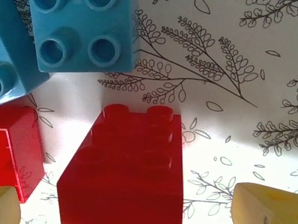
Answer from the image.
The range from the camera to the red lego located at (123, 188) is 2.9 in.
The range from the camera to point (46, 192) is 5.3 in.
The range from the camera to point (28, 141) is 4.4 in.
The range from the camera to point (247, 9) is 3.8 in.
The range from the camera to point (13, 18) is 3.9 in.
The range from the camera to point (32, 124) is 4.5 in.
